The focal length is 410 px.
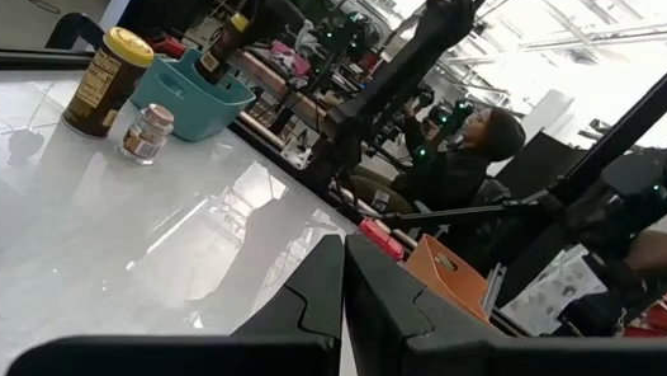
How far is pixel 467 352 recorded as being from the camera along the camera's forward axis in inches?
1.71

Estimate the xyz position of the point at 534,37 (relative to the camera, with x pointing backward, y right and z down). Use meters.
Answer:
(-4.146, 1.976, -1.484)

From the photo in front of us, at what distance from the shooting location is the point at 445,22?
674 millimetres

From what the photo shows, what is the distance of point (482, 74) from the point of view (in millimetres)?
4378

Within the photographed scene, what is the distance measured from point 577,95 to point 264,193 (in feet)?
13.716

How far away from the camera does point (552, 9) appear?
13.105 ft

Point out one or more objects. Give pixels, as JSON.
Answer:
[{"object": "person", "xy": [472, 155]}]

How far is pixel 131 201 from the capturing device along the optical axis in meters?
0.380

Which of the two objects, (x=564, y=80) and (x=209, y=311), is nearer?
(x=209, y=311)

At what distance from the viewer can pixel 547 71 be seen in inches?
163.26

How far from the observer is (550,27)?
13.361 ft

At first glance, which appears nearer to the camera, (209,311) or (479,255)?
(209,311)

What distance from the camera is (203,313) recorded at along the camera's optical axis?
32.7cm

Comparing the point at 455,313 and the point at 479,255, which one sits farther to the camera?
the point at 479,255

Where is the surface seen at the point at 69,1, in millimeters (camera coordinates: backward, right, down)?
(-3584, -2431, -1708)

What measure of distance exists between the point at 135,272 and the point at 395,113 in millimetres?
563

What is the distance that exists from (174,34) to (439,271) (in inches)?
128.53

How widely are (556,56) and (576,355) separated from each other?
4.794 meters
